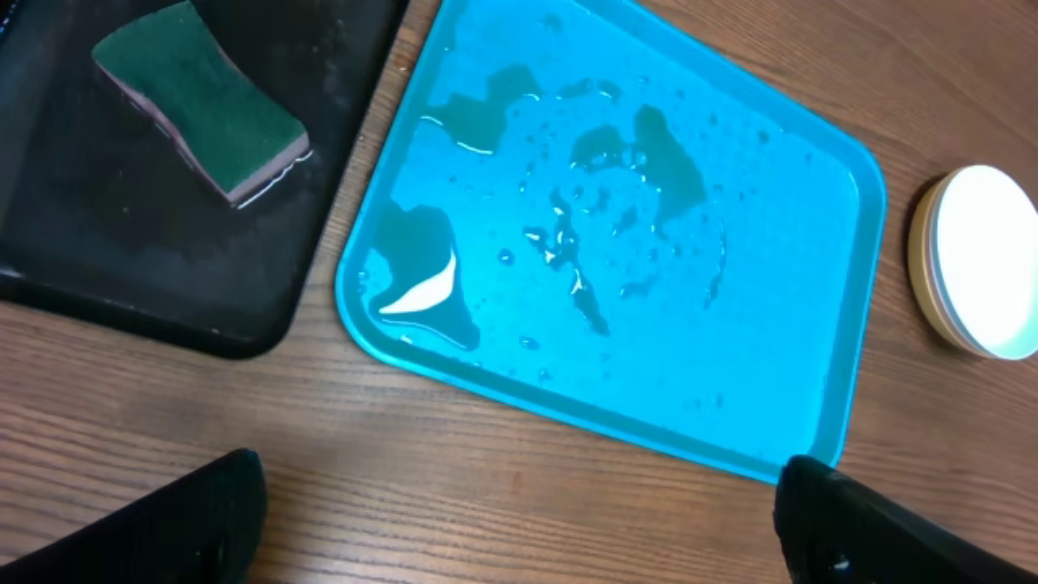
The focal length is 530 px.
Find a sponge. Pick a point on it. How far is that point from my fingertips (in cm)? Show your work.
Where the fingertips would meet: at (515, 480), depth ~ 9.5 cm
Sponge: at (239, 138), depth ~ 27.3 cm
Forward = object depth - fingertip depth = 27.3 - 9.5 = 17.8 cm
Right of the fingertips ~ -14.6 cm
Down from the fingertips ~ -11.5 cm
Straight-line distance = sqrt(forward**2 + right**2 + down**2) = sqrt(17.8**2 + (-14.6)**2 + (-11.5)**2) = 25.7 cm
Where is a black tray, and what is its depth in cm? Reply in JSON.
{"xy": [132, 253], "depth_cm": 27.5}
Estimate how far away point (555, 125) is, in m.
0.369
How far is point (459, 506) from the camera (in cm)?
33.1
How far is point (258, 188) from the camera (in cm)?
29.4
